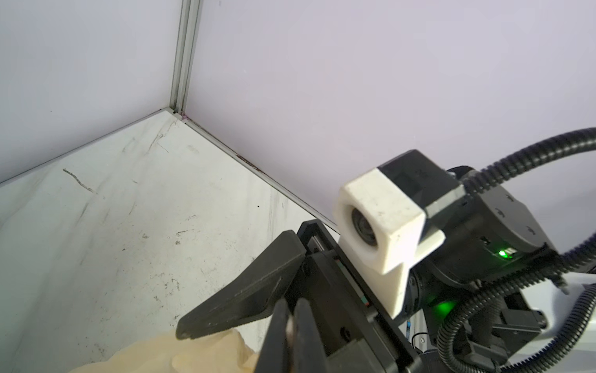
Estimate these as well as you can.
The vector from the surface at <297, 254> to the surface at <531, 93> has a length of 53 centimetres.
The vector from the surface at <386, 250> to the surface at <254, 57> has a length of 59 centimetres.
The vector from the surface at <138, 197> to the surface at <151, 125> has a length of 21 centimetres.
The estimated depth of the surface at <116, 34> from the camera is 47 centimetres.
Of the surface at <151, 125> and the surface at <386, 250>, the more remote from the camera is the surface at <151, 125>.
The surface at <531, 93> sits 45 centimetres from the camera.
The surface at <254, 57> has a depth from the camera of 60 centimetres.
Along the camera's viewing axis, the surface at <297, 254> is 17 centimetres out.
